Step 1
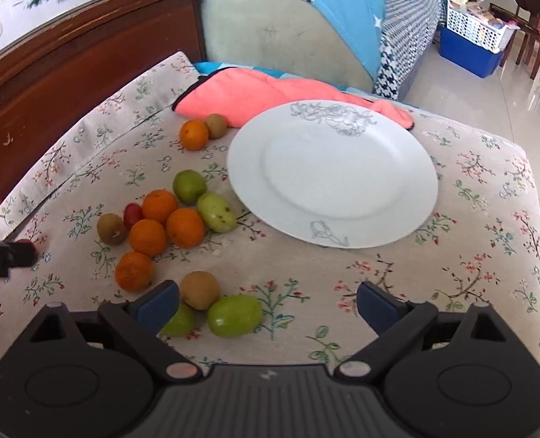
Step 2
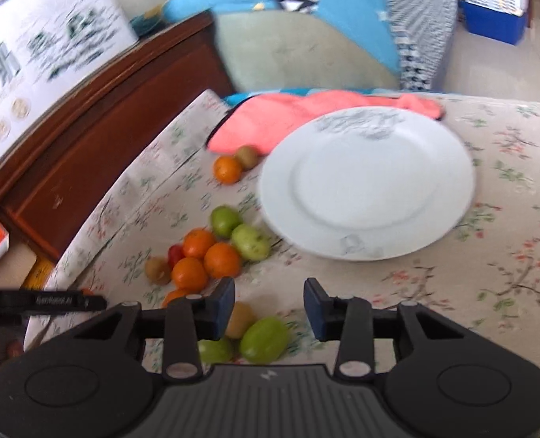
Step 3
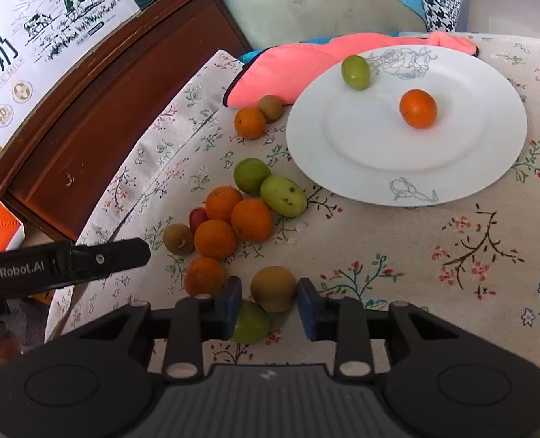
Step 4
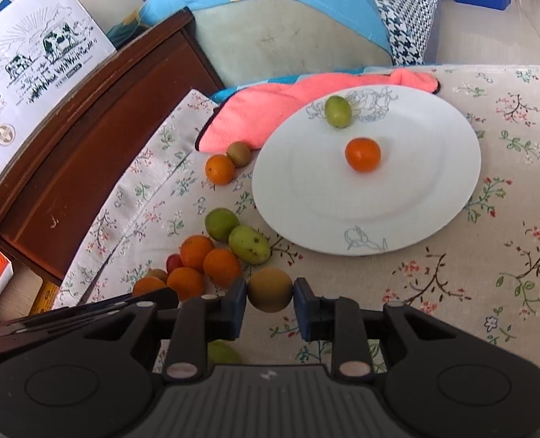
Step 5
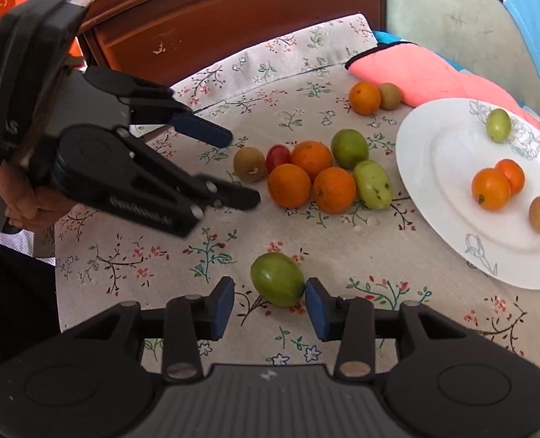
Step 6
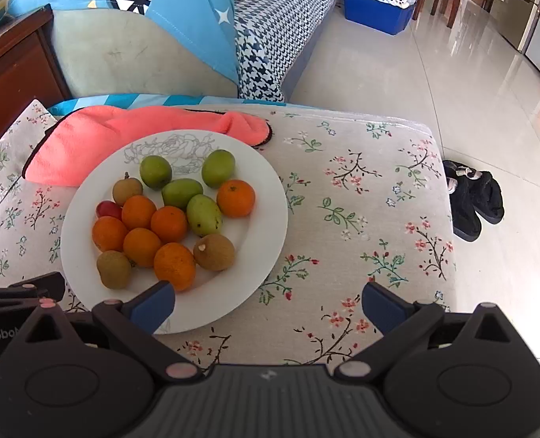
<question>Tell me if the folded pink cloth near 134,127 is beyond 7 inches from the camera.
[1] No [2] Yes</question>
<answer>2</answer>
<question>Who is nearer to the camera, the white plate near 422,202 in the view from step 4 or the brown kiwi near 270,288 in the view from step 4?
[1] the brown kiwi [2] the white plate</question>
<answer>1</answer>
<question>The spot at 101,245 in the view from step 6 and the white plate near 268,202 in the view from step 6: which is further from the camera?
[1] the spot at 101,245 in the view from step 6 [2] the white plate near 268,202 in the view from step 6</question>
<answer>2</answer>
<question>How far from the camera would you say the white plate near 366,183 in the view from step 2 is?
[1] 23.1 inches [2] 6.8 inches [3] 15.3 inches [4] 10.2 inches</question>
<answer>4</answer>
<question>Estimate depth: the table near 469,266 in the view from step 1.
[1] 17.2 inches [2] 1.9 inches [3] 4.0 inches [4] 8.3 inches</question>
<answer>4</answer>
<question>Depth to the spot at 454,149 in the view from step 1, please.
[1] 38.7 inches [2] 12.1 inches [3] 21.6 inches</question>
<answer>2</answer>
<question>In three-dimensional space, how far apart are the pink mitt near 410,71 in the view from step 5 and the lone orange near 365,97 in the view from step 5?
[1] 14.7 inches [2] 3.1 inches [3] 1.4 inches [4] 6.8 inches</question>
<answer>2</answer>
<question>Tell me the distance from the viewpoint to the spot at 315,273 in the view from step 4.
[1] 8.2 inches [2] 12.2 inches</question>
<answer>1</answer>
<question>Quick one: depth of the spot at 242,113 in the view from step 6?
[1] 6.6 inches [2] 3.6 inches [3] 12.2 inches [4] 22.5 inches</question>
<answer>3</answer>
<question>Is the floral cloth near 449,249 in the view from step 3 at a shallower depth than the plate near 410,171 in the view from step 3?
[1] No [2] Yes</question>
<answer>2</answer>
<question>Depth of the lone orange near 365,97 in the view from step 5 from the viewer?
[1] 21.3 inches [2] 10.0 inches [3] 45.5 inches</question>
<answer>2</answer>
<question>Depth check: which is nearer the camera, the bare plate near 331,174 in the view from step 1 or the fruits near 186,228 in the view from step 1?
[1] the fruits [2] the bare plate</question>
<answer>1</answer>
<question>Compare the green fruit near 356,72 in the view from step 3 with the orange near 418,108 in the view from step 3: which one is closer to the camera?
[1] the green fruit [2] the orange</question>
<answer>2</answer>
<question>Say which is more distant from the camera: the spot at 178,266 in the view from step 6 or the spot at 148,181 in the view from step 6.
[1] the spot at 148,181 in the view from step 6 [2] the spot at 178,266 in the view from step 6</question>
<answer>1</answer>
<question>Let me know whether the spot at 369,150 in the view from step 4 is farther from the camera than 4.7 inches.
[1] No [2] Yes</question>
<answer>2</answer>
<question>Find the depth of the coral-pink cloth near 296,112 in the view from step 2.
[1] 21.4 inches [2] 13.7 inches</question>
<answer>2</answer>
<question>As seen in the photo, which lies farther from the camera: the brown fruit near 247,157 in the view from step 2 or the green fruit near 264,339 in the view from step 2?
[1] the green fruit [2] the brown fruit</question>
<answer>2</answer>
